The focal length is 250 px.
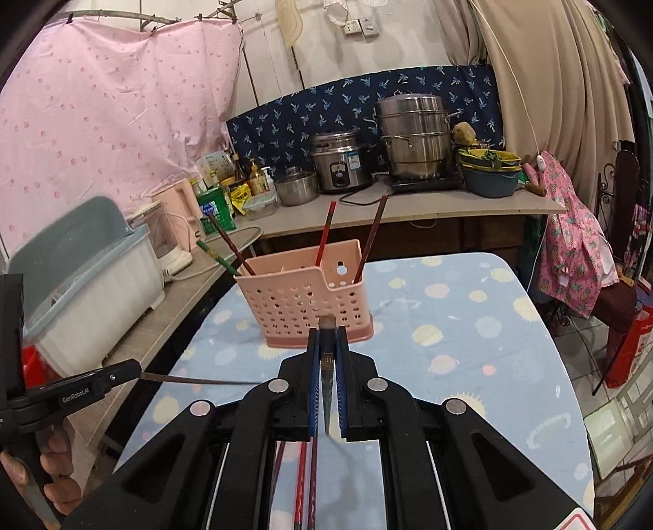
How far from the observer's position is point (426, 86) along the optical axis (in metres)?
0.88

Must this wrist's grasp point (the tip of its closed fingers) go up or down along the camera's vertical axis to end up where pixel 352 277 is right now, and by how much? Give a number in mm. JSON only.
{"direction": "up", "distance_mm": 31}

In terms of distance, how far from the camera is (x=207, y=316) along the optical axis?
54.9 centimetres

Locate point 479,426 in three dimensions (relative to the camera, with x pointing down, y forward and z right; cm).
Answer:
(4.3, 5.3, 4.3)

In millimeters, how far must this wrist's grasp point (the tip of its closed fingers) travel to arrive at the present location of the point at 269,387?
58

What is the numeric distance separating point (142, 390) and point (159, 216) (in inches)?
20.22

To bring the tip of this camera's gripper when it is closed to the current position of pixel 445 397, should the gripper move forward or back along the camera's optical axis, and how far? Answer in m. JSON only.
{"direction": "forward", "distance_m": 0.137}

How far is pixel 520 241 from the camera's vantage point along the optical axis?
29.64 inches

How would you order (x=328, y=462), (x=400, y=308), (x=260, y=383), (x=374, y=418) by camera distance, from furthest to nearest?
(x=400, y=308) → (x=260, y=383) → (x=328, y=462) → (x=374, y=418)

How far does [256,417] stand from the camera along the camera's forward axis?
61 millimetres

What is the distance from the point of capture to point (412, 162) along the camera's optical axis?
80.8 centimetres

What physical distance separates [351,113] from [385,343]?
3.636 feet

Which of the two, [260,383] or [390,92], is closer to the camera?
[260,383]

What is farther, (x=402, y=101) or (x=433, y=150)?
(x=433, y=150)

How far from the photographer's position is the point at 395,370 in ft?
1.06

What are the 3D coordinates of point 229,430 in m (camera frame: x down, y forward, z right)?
(0.047, 0.062, -0.030)

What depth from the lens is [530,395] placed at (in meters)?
0.22

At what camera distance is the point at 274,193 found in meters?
1.03

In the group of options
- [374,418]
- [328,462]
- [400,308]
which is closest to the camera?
[374,418]

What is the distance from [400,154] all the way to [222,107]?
98.2cm

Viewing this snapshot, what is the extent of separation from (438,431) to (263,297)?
12.99 inches

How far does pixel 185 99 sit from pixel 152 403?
1.22 m

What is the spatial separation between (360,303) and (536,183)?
101.1 cm

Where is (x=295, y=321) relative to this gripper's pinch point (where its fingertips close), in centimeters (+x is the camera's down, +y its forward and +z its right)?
(3.5, 25.2, -5.1)

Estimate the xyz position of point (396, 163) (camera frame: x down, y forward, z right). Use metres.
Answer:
(-0.412, 0.854, 0.255)

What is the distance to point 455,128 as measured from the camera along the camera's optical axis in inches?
31.64

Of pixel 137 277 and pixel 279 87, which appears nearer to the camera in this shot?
pixel 137 277
